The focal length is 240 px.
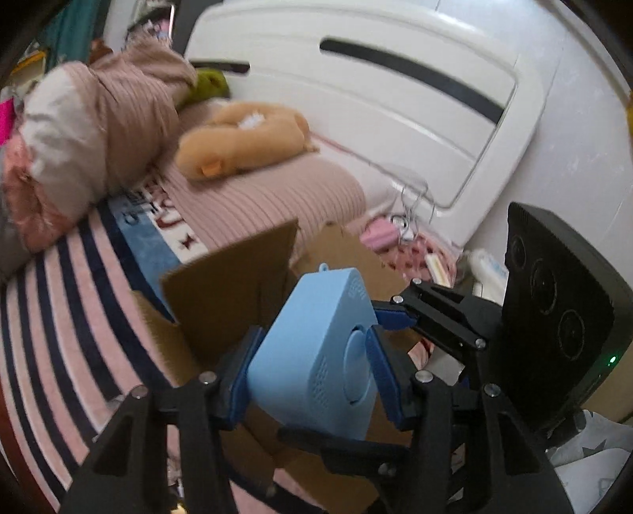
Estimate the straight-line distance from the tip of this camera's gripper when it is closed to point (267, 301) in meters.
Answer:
0.16

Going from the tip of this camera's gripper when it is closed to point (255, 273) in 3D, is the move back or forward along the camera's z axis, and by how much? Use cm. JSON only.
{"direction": "forward", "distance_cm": 9.7}

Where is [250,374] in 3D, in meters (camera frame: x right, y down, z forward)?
(-0.024, 0.040, 0.081)

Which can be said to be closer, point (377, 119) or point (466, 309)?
point (466, 309)

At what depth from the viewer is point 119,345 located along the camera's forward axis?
0.24 metres

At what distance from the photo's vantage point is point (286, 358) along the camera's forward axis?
0.08 m

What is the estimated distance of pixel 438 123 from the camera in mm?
453

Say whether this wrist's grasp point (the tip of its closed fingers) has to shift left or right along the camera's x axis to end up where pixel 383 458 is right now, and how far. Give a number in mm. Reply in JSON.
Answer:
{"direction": "right", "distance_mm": 26}

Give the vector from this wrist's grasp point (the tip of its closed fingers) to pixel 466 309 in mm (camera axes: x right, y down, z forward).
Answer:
(100, -7, 7)

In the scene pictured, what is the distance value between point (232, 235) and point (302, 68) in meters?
0.60

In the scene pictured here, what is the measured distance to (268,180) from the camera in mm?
409

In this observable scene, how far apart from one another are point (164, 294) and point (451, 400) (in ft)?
0.59

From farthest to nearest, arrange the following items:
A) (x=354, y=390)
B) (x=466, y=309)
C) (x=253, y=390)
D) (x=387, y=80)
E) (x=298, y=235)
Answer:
(x=387, y=80), (x=298, y=235), (x=466, y=309), (x=354, y=390), (x=253, y=390)

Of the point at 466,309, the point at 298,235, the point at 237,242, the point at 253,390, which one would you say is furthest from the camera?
the point at 298,235

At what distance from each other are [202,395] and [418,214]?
619 millimetres

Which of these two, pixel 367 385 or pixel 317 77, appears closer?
pixel 367 385

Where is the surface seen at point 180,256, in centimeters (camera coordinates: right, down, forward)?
(-23.3, -2.0, 37.0)

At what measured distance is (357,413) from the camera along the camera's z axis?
0.10 metres

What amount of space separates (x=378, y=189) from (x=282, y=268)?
0.34m

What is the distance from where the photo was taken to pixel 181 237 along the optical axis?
397 millimetres

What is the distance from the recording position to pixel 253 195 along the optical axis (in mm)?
378

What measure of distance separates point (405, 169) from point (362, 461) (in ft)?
2.02

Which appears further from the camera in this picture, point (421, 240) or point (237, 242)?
point (421, 240)

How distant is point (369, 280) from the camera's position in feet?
0.75

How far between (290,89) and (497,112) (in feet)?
1.96

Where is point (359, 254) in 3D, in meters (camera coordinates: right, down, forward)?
(0.042, -0.013, 0.238)

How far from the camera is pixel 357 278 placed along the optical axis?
11.8 cm
